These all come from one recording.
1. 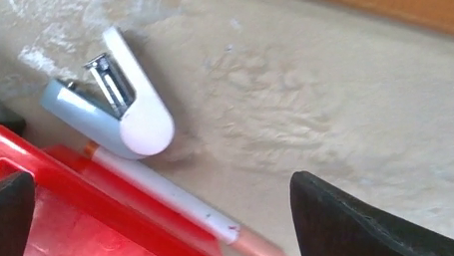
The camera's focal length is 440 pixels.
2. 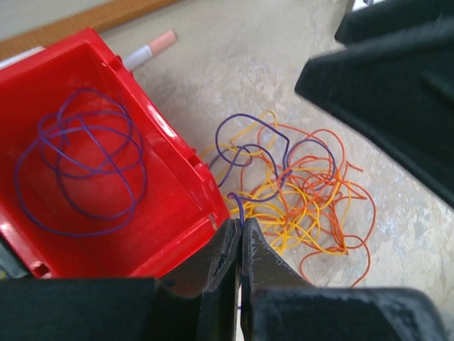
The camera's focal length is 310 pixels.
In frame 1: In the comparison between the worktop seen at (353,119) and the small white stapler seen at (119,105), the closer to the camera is the small white stapler.
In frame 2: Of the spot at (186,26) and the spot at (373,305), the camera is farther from the spot at (186,26).
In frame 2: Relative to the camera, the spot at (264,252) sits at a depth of 9.6 cm.
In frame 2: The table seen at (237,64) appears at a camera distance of 32.9 cm.
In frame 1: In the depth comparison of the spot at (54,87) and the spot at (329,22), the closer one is the spot at (54,87).
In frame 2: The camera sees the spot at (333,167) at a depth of 31.7 cm.
